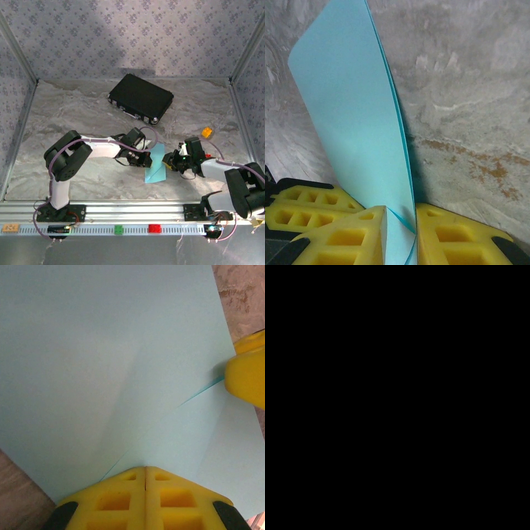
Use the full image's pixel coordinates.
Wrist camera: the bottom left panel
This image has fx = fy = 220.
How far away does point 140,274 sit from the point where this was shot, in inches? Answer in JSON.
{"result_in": 2.7}

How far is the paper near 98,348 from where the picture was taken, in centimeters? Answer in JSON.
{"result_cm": 6.7}

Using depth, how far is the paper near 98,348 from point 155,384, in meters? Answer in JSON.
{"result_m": 0.028}

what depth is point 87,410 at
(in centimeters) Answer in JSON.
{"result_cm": 6.9}

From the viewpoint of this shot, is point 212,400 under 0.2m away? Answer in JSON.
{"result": true}

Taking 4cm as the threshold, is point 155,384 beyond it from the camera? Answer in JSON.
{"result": true}

